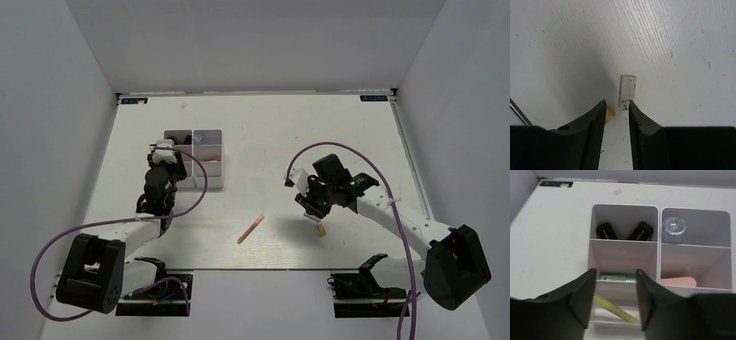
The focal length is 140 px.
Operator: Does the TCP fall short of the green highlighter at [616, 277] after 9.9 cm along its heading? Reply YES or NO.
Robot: NO
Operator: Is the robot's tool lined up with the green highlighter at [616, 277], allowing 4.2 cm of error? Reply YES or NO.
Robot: NO
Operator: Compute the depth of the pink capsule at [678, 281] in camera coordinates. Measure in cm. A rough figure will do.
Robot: about 23 cm
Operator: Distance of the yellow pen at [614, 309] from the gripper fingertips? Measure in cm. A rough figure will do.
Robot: about 6 cm
